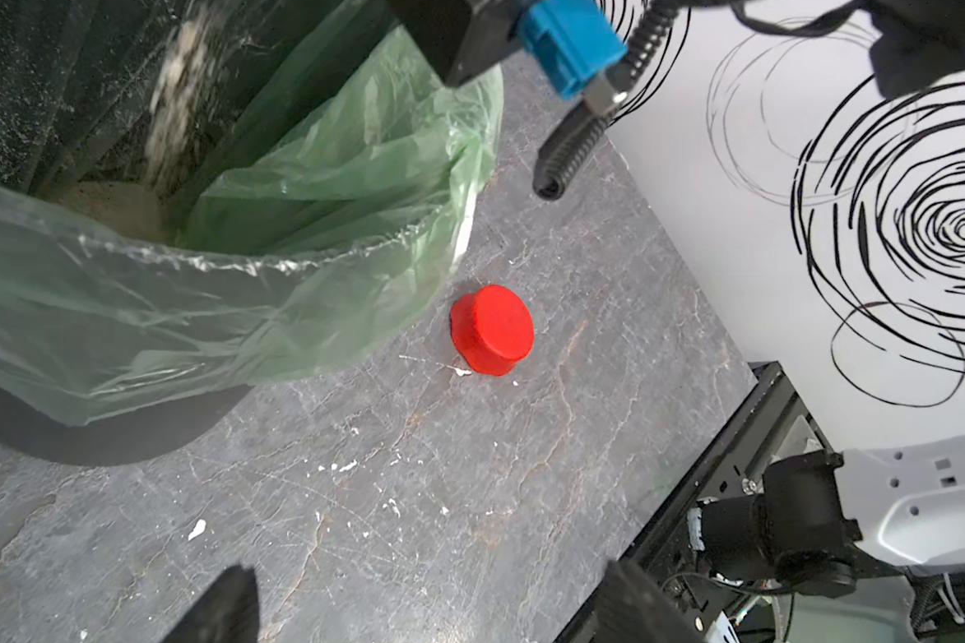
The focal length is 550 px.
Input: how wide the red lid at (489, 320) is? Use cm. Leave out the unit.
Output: 7.2
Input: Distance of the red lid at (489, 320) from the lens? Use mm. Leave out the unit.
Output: 456
